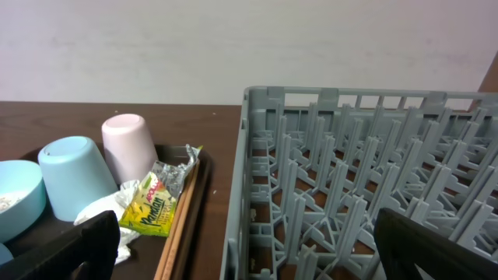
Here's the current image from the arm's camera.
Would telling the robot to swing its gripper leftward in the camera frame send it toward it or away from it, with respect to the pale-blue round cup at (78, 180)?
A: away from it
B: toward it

B

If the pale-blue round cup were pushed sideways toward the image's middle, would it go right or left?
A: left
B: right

B

